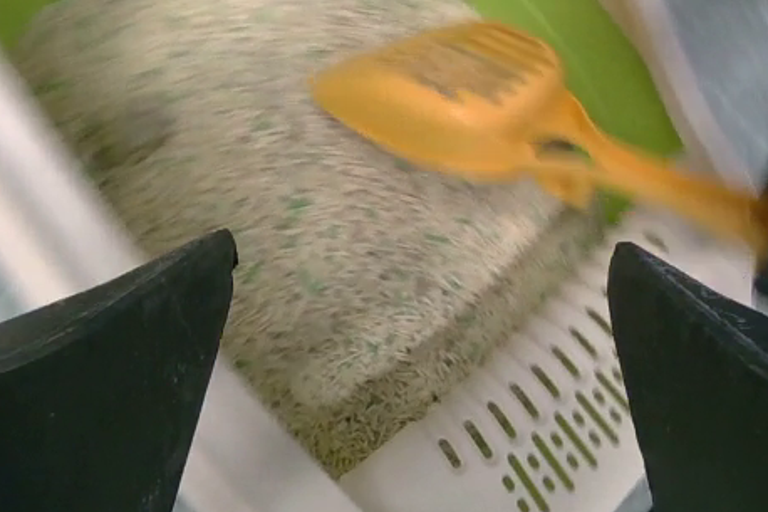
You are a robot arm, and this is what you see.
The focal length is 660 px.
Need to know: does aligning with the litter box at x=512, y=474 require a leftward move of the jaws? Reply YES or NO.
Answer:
NO.
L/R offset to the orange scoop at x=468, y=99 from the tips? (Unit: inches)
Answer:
0.5 inches right.
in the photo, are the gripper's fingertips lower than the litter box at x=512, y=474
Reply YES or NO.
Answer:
NO.
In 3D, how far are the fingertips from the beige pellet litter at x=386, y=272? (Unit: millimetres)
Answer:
182 millimetres.
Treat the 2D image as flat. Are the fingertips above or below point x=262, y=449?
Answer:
Above.
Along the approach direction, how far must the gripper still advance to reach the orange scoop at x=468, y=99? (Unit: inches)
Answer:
4.5 inches.
